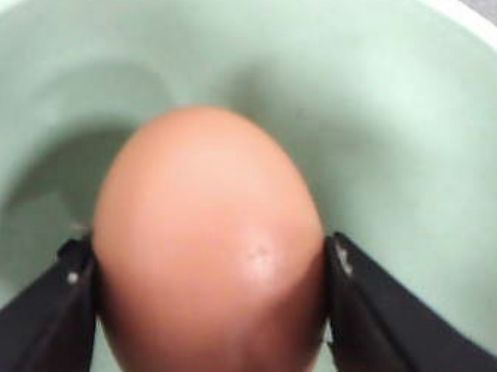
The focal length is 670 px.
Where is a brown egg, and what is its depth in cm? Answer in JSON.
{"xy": [208, 228], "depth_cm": 10.5}
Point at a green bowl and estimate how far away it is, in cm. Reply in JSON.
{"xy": [439, 148], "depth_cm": 13.2}
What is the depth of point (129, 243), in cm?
10.8
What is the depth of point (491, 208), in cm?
12.9
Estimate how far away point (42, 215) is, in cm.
14.5
